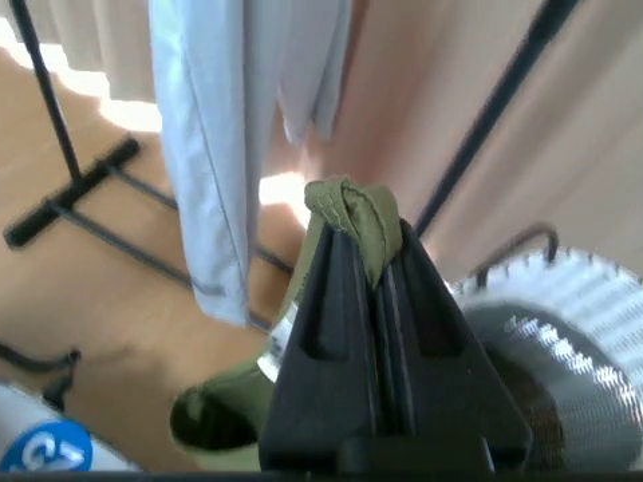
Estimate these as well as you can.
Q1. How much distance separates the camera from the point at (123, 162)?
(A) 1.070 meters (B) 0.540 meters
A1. A

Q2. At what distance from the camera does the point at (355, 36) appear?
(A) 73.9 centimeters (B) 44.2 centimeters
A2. A

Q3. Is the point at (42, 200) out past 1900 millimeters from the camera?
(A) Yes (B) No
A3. B

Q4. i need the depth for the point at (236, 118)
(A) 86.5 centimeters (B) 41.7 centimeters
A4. B

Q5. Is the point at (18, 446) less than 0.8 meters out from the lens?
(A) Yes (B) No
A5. A

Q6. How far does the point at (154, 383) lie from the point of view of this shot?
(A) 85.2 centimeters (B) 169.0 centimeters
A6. A

